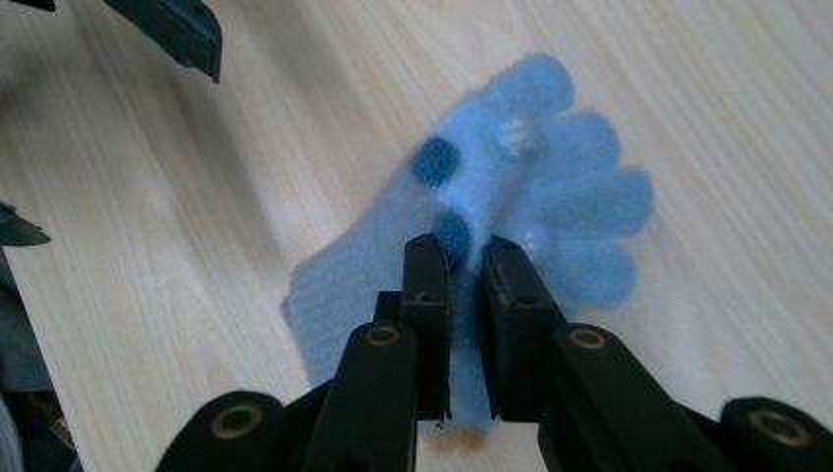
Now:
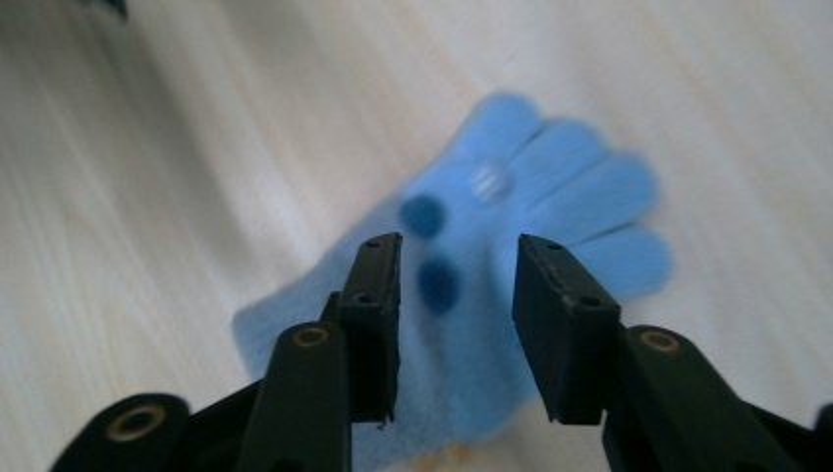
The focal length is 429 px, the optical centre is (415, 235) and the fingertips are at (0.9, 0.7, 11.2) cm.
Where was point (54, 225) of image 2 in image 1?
[133, 223]
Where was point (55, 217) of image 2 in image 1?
[134, 215]
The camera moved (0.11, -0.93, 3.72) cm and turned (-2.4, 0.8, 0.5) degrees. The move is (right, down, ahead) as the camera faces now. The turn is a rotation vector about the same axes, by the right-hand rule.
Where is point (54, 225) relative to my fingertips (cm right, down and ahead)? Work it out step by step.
Match in image 1: (133, 223)
Lens distortion: small
Corrected for the turn = (133, 223) rotated by (2.4, -0.8, -0.5) degrees = (124, 207)
Shift in x = 124 - 54 = 70 px
Pixels from centre = 124 - 415 = -291 px
Depth = (focal length * move right - pixels from centre * move ahead) / shift = (429 * 0.11 - (-291) * 3.72) / 70 = (47.19 - (-1082.52)) / 70 = 1129.71 / 70 = 16.1 cm
Right of the camera ≈ -13.7 cm
Down from the camera ≈ -0.4 cm
Offset = (right, down, depth) - fingertips = (-13.7, -0.4, 16.1) - (0.9, 0.7, 11.2) = (-14.6, -1.1, 4.9) cm
Between the fingers? no
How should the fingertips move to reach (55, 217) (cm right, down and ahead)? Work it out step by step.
Match in image 1: (134, 215)
Lens distortion: small
Corrected for the turn = (134, 215) rotated by (2.4, -0.8, -0.5) degrees = (124, 199)
Shift in x = 124 - 55 = 69 px
Pixels from centre = 124 - 415 = -291 px
Depth = (focal length * move right - pixels from centre * move ahead) / shift = (429 * 0.11 - (-291) * 3.72) / 69 = (47.19 - (-1082.52)) / 69 = 1129.71 / 69 = 16.4 cm
Right of the camera = (x - centre x) * depth / focal length = (55 - 415) * 16.4 / 429 = -13.8 cm
Down from the camera = (y - centre y) * depth / focal length = (217 - 235) * 16.4 / 429 = -0.7 cm
Offset = (right, down, depth) - fingertips = (-13.8, -0.7, 16.4) - (0.9, 0.7, 11.2) = (-14.7, -1.4, 5.2) cm
Between the fingers? no
